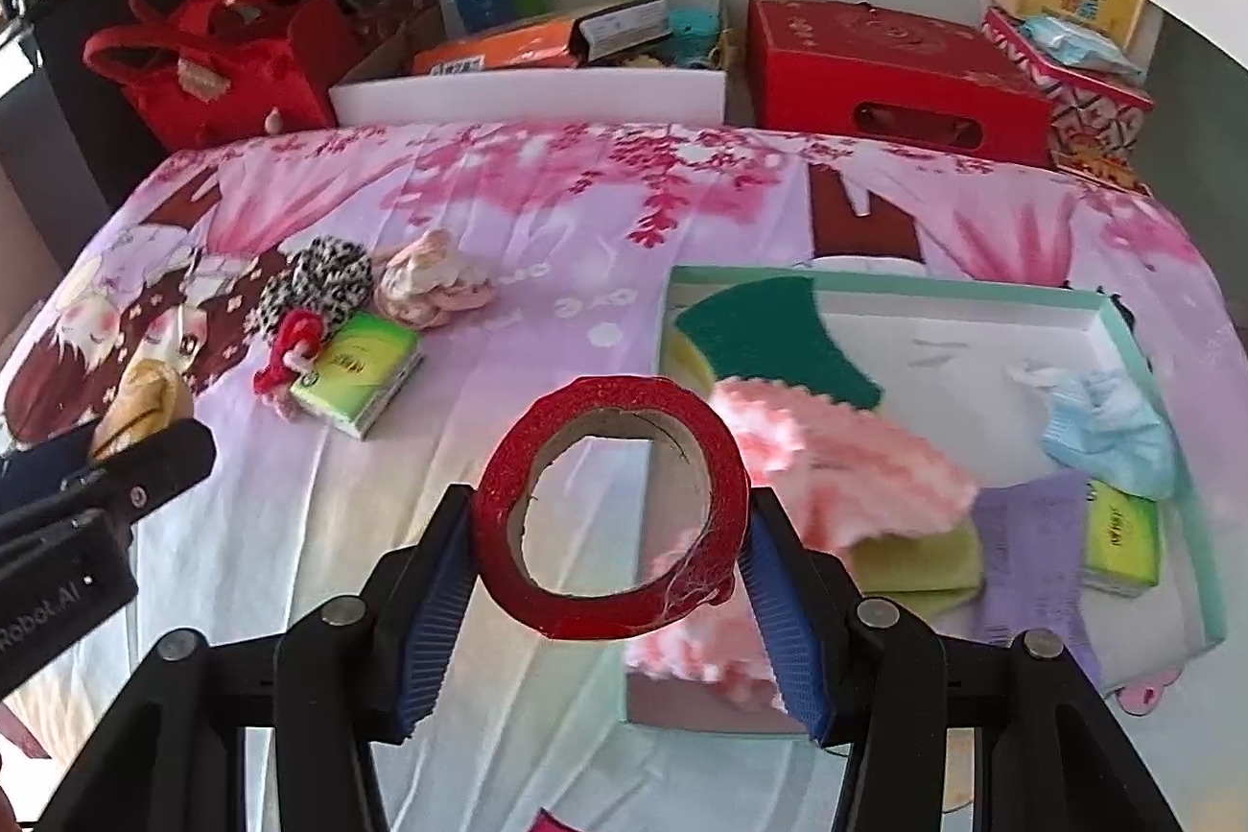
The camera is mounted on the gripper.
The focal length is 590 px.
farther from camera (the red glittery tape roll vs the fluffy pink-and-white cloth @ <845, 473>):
the fluffy pink-and-white cloth
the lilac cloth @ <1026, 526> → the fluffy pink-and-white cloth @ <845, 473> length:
10cm
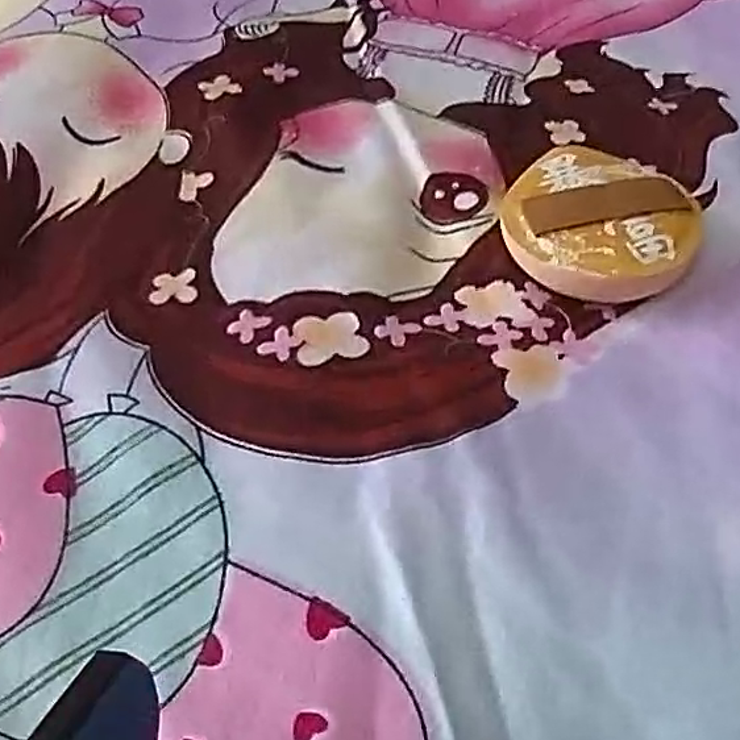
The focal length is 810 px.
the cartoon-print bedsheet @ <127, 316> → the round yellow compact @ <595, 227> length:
12cm
